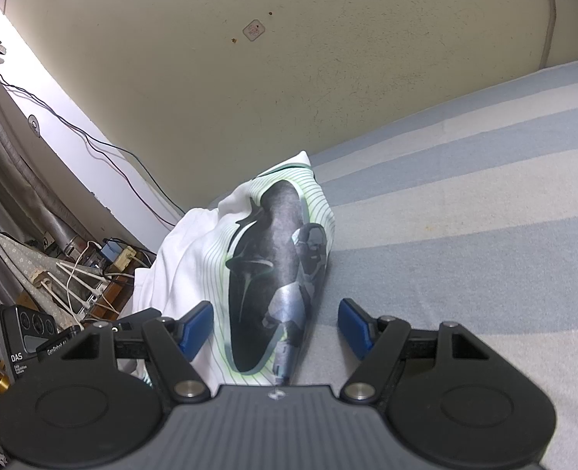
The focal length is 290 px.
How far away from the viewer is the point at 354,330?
0.354 ft

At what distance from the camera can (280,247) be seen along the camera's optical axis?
13.3 cm

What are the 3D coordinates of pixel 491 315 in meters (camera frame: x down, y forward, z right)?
(0.034, 0.097, 0.087)

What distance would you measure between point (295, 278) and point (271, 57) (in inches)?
11.25

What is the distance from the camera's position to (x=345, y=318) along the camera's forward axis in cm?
11.8

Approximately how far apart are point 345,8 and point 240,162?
301 mm

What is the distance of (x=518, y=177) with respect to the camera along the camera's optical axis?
127 mm

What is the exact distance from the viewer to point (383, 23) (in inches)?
8.17

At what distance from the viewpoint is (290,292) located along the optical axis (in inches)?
4.95

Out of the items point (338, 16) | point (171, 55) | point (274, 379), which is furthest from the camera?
point (171, 55)

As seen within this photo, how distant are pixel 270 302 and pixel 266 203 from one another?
49 millimetres

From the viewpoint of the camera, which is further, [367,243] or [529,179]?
[367,243]

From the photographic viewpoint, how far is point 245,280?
0.428 feet

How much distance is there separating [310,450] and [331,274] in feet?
0.502

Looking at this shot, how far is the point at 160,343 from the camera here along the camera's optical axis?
7.4 cm

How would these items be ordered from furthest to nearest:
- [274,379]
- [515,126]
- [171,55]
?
1. [171,55]
2. [515,126]
3. [274,379]

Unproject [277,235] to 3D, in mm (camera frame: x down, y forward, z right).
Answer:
(0, 135, -6)

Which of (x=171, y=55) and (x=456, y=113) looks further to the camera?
(x=171, y=55)

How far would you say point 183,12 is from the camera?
27.2 cm

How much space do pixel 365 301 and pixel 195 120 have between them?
1.325 feet

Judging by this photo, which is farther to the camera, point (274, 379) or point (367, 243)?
point (367, 243)

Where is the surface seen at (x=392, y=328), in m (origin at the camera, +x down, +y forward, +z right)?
(0.031, 0.088, 0.035)

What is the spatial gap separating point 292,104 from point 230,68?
9.9 centimetres
